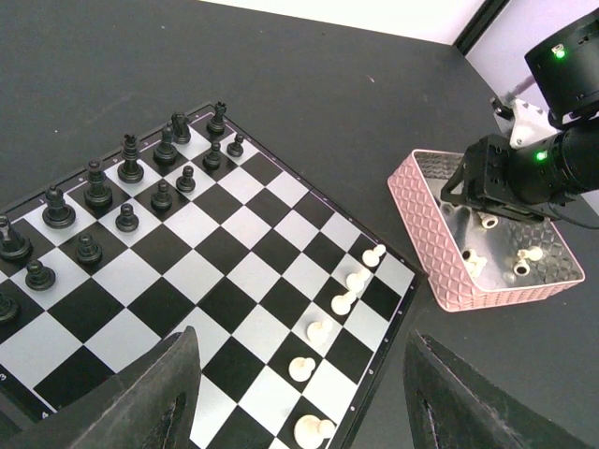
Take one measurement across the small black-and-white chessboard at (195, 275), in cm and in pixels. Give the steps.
True size ~ 28.3 cm
Endpoints: (33, 247), (403, 312)
Size in pixels = sqrt((403 - 33)**2 + (312 - 247)**2) = 376 px
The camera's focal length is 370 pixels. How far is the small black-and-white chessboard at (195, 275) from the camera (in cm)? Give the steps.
Depth = focal length * true size / size in pixels = 370 * 28.3 / 376 = 27.8 cm
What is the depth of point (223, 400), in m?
0.230
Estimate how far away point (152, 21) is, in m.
0.437
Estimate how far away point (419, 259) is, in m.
0.380
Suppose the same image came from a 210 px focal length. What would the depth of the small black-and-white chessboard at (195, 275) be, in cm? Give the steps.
Depth = focal length * true size / size in pixels = 210 * 28.3 / 376 = 15.8 cm
